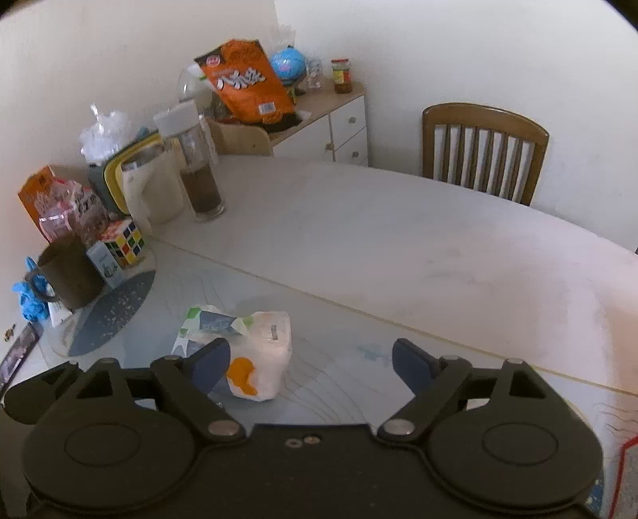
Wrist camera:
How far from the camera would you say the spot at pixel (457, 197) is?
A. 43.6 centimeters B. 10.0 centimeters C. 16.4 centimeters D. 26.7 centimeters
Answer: A. 43.6 centimeters
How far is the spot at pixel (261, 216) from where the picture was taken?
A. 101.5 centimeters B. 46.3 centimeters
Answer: B. 46.3 centimeters
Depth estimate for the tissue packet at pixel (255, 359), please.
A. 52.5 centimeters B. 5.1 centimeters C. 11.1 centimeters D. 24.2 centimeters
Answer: D. 24.2 centimeters
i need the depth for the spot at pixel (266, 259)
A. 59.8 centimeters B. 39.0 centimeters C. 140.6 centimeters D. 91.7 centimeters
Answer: B. 39.0 centimeters
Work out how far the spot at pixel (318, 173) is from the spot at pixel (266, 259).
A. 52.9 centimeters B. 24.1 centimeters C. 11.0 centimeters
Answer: B. 24.1 centimeters
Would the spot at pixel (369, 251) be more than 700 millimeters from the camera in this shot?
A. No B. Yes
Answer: A. No
